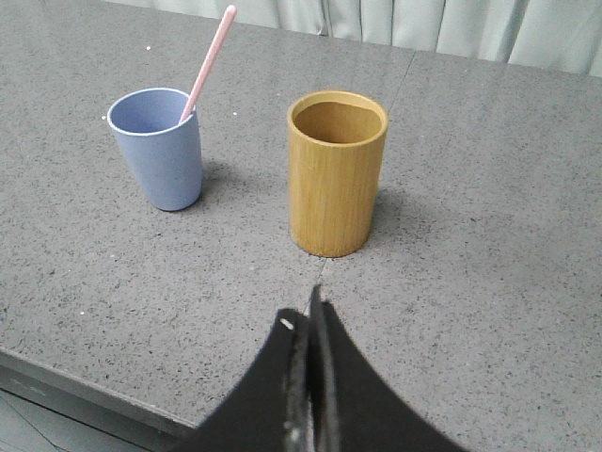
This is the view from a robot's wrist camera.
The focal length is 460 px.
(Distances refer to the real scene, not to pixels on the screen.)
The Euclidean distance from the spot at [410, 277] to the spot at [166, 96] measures 0.290 m.
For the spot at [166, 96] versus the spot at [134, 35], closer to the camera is the spot at [166, 96].
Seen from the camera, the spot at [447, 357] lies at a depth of 0.365 m.
